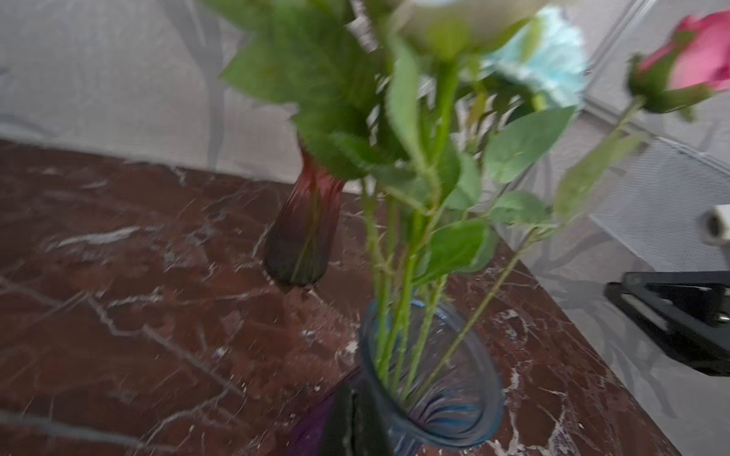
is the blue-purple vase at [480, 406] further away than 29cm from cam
no
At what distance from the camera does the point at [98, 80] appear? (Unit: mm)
around 490mm
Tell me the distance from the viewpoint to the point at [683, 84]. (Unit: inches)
around 8.2in
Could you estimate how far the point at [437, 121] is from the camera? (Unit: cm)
around 13.0cm
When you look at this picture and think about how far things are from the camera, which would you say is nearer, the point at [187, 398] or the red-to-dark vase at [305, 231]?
the point at [187, 398]
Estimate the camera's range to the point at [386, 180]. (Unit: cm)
around 13.2cm
